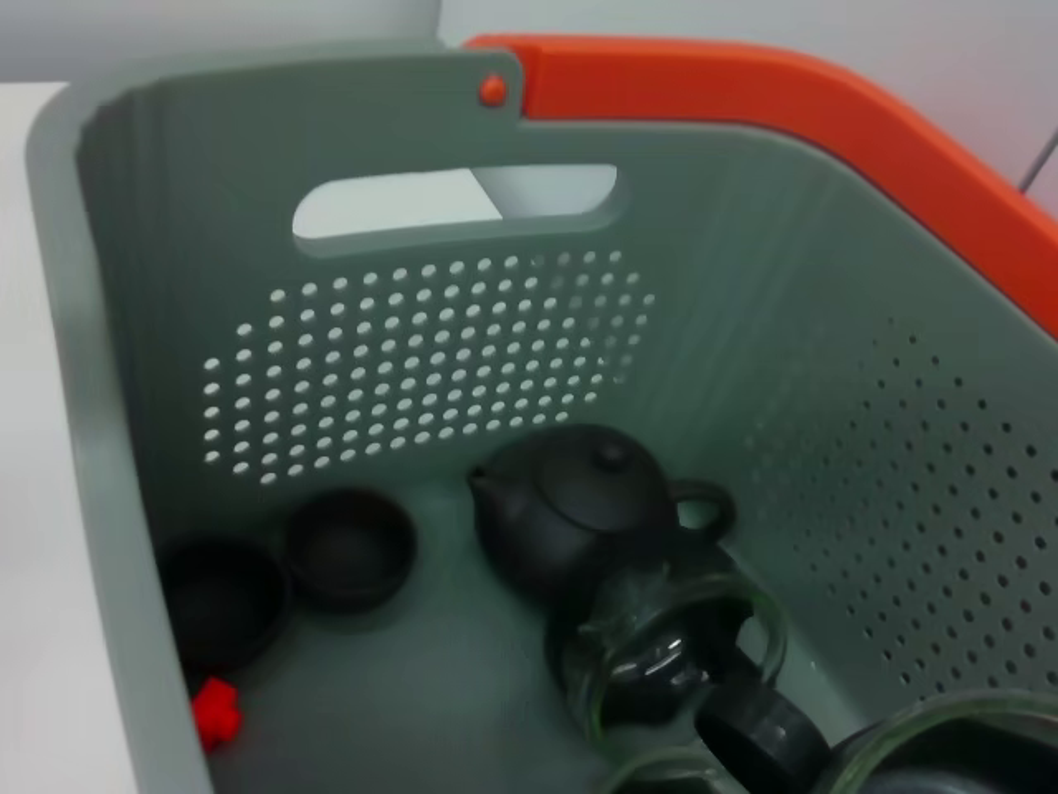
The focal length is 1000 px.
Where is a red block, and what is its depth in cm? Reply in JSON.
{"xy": [214, 712], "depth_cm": 31.9}
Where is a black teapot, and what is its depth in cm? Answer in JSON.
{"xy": [572, 507], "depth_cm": 36.5}
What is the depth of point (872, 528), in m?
0.361
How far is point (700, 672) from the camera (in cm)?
36.3
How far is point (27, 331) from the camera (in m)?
0.422
